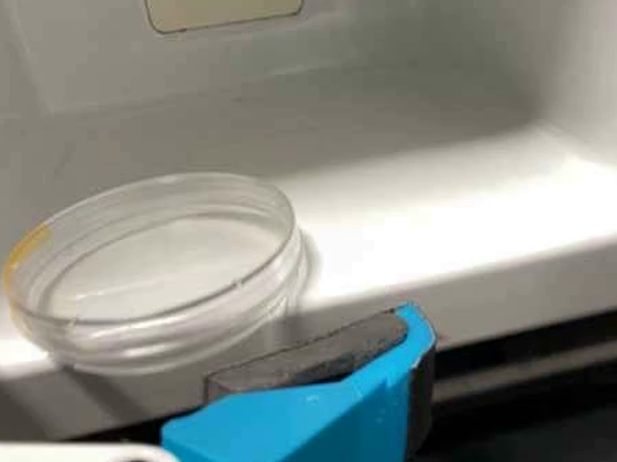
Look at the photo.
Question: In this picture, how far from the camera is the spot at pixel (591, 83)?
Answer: From the viewpoint of this photo, the spot at pixel (591, 83) is 0.283 m away.

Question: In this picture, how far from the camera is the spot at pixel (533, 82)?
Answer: From the viewpoint of this photo, the spot at pixel (533, 82) is 0.340 m away.

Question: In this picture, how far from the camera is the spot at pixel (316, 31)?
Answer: From the viewpoint of this photo, the spot at pixel (316, 31) is 0.460 m away.

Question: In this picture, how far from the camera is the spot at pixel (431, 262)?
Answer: From the viewpoint of this photo, the spot at pixel (431, 262) is 0.240 m away.

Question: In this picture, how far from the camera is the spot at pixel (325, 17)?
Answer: From the viewpoint of this photo, the spot at pixel (325, 17) is 0.455 m away.

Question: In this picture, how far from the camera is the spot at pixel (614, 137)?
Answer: From the viewpoint of this photo, the spot at pixel (614, 137) is 0.270 m away.

